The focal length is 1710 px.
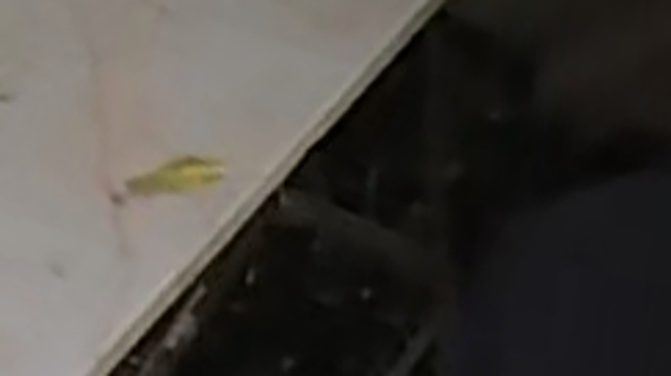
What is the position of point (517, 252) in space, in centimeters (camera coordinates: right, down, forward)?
(5.1, 1.8, 48.8)

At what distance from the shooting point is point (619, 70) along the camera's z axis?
112.9cm

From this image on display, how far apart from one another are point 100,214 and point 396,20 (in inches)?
4.93

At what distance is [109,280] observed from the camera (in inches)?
20.15

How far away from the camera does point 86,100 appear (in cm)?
57.2

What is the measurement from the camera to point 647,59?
1126 mm

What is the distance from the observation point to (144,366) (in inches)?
19.84

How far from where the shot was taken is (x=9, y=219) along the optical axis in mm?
532

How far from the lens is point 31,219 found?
20.93 inches

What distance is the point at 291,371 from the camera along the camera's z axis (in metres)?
1.006

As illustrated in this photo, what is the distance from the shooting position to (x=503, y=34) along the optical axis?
1140 mm

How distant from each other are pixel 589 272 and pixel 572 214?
21mm

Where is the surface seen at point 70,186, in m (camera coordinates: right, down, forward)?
(-0.085, 0.000, 0.543)

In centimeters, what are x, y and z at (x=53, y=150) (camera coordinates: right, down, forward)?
(-9.2, -1.2, 55.5)
